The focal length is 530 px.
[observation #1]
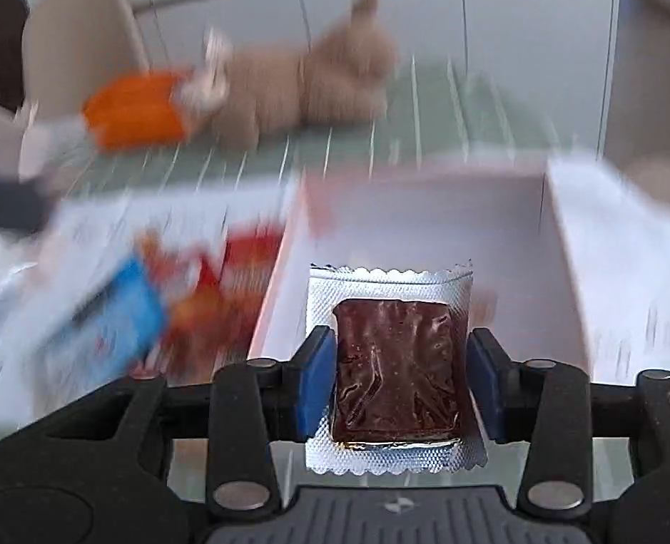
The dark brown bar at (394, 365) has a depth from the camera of 14cm.
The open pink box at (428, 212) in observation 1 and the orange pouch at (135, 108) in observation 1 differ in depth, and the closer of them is the open pink box.
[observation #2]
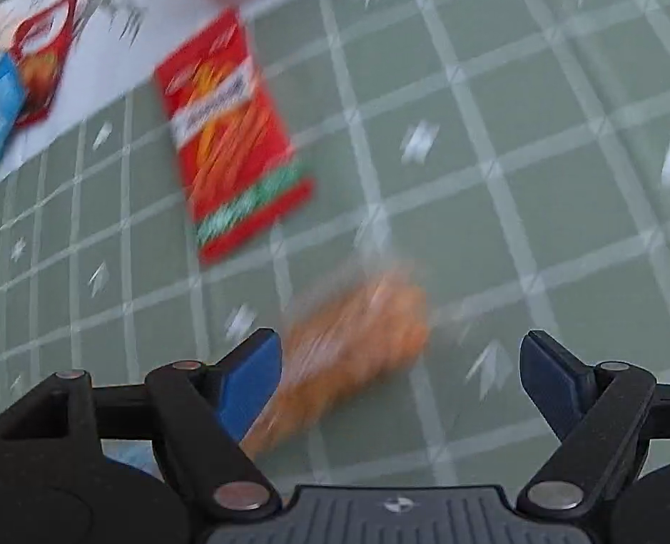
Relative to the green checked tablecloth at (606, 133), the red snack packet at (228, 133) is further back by 7cm.
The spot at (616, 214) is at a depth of 18cm.
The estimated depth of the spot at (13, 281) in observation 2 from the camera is 33cm.
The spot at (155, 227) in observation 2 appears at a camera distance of 28cm.
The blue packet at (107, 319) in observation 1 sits 39cm from the camera.
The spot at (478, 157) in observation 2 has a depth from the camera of 21cm.
